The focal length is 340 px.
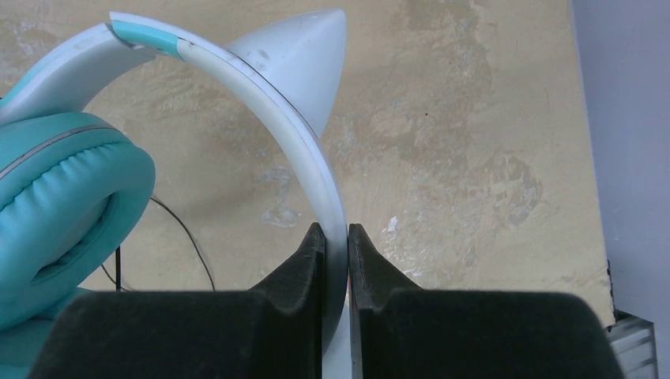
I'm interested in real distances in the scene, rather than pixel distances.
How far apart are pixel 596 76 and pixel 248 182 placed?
15.96 inches

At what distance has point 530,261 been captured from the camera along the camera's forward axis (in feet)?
1.267

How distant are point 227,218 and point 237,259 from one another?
1.57 inches

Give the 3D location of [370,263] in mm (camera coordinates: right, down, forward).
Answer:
(8, 19, 97)

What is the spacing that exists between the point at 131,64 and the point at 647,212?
0.503 metres

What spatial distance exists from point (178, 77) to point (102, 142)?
0.615 feet

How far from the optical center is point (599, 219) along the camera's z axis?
15.79 inches

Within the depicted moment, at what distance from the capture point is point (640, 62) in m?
0.351

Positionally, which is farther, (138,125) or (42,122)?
(138,125)

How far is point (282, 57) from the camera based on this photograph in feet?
0.403

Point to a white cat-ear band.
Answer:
[316,166]

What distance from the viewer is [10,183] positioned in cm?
11.1

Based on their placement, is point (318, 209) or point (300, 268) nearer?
point (300, 268)

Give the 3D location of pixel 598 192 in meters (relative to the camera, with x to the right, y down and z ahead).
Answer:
(0.316, -0.004, 0.418)

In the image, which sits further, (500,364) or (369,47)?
(369,47)

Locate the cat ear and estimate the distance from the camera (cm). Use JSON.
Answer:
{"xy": [304, 55], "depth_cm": 12.6}

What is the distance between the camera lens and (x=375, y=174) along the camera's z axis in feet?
1.111

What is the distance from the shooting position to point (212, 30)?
0.296 metres

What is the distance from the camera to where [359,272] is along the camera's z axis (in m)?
0.090
